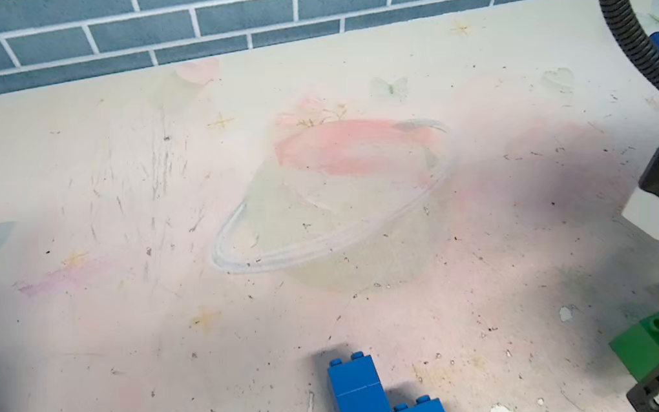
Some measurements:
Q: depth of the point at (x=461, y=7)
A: 60.1 centimeters
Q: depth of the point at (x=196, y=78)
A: 50.6 centimeters
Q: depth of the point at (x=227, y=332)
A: 33.4 centimeters
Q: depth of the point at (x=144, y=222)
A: 39.4 centimeters
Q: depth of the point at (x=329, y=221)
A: 39.4 centimeters
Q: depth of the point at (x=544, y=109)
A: 47.7 centimeters
